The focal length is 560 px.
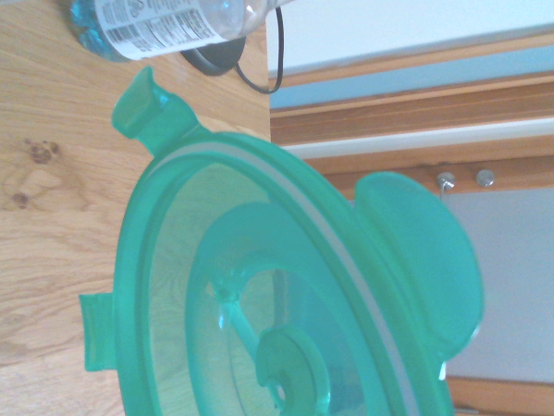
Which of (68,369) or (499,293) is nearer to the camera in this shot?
(68,369)

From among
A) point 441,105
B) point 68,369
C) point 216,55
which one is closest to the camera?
point 68,369

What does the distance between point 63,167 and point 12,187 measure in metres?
0.049

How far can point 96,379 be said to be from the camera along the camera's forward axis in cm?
46.8

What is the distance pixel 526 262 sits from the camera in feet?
8.525

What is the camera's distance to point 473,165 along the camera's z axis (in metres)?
2.703

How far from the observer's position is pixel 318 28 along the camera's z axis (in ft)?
3.387

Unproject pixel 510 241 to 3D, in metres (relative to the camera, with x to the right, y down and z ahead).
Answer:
(1.089, 0.157, 2.630)

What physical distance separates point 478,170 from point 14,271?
257.7 centimetres

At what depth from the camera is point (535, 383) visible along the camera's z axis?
2.575m

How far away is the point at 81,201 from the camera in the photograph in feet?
1.488

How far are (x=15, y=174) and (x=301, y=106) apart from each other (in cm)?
239.0

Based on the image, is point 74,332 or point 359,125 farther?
point 359,125

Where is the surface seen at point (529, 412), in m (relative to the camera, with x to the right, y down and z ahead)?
(1.147, 0.932, 2.583)

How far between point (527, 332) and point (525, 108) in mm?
1014

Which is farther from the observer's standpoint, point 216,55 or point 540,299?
point 540,299

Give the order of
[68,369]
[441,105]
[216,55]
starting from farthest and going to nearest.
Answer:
[441,105] > [216,55] > [68,369]

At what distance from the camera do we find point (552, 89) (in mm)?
2367

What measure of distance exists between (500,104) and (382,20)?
1.672 m

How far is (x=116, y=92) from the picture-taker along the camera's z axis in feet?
1.640

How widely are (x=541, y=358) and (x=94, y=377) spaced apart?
8.351 ft

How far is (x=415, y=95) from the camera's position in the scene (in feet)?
8.150

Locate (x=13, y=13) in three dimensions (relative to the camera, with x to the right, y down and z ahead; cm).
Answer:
(-18.9, -14.0, 40.4)
